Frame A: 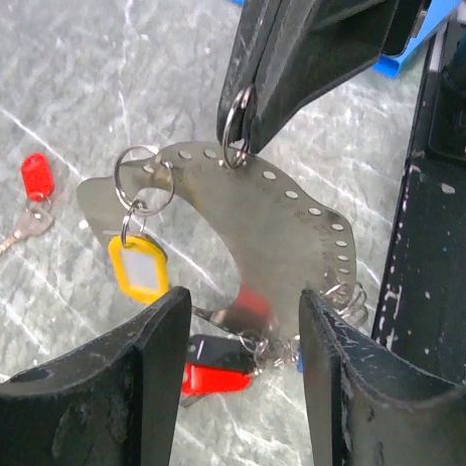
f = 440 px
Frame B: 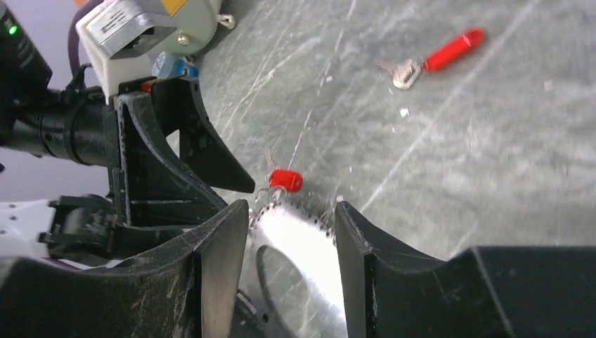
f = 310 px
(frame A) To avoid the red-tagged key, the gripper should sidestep right.
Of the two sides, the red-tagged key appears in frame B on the right.
